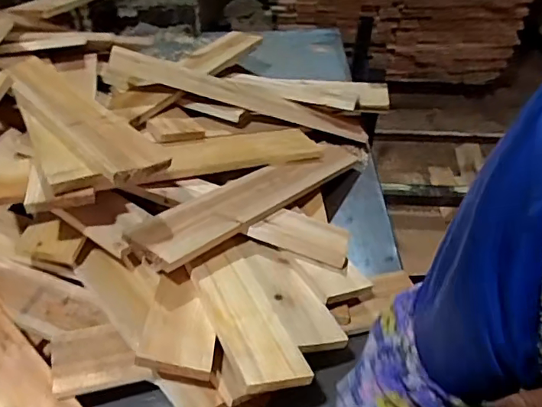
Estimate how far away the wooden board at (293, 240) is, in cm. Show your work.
Edge pixels: (250, 226), (346, 261)
Physical size ≈ 14.5 cm
Size in pixels = sqrt((346 - 250)^2 + (261 - 226)^2) = 102 px
Focal length ≈ 510 px
Depth = focal length * physical size / size in pixels = 510 * 14.5 / 102 = 72.5 cm
